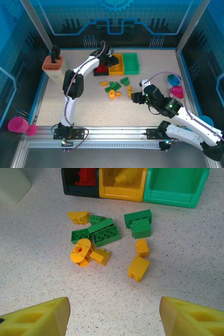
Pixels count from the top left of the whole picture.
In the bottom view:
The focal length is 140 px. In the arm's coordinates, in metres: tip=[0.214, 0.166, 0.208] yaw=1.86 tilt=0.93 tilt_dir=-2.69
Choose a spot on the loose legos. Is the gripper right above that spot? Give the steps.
Loose legos: pixel (105, 233)
Spot straight below the gripper: (135, 314)
Error right in the picture ≈ -0.057 m
Error up in the picture ≈ 0.181 m
Picture right, in the arm's axes = (cos(yaw), sin(yaw)) = (cos(1.86), sin(1.86)) = (-0.285, 0.958)
Picture up, in the arm's axes = (-sin(yaw), cos(yaw)) = (-0.958, -0.285)
Move = error right × picture right + error up × picture up = -0.057 × (-0.285, 0.958) + 0.181 × (-0.958, -0.285) = (-0.157, -0.106) m
New position = tip + move = (0.214, 0.166) + (-0.157, -0.106) = (0.057, 0.060) m
Length of the move = √((-0.157)² + (-0.106)²) = 0.189 m
Lined up (within 0.02 m)? 0.189 ≥ 0.02, so no
